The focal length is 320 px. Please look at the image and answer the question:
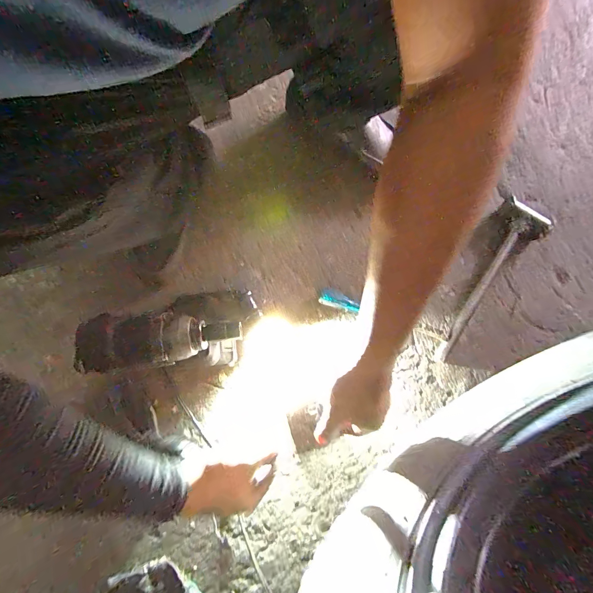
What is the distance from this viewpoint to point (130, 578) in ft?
1.685

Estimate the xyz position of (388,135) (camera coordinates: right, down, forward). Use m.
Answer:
(0.176, -0.310, 0.617)

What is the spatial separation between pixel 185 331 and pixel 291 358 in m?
0.295

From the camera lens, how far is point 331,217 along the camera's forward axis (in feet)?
2.131

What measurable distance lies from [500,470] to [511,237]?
1.476ft

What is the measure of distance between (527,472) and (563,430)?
6.3 cm

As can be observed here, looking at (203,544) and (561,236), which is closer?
(203,544)

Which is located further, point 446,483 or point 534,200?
point 534,200

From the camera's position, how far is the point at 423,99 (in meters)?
0.252

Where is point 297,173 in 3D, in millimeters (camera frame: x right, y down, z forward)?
(1, -249, 648)

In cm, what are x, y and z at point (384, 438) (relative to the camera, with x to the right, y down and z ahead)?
(15.6, 25.4, 57.2)

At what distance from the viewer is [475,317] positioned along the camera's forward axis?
621 millimetres

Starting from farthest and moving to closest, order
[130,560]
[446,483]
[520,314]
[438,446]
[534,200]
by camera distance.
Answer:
[534,200] → [520,314] → [130,560] → [438,446] → [446,483]

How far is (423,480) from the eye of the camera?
0.355m

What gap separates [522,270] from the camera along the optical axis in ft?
2.127

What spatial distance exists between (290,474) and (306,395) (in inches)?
5.27

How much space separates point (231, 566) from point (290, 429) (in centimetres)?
23.2

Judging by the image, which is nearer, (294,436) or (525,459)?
(525,459)

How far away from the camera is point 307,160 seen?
25.43 inches

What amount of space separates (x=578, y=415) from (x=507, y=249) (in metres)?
0.364

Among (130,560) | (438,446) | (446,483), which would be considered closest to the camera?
(446,483)

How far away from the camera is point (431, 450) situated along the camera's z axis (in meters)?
0.383

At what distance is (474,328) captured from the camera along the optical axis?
2.034ft
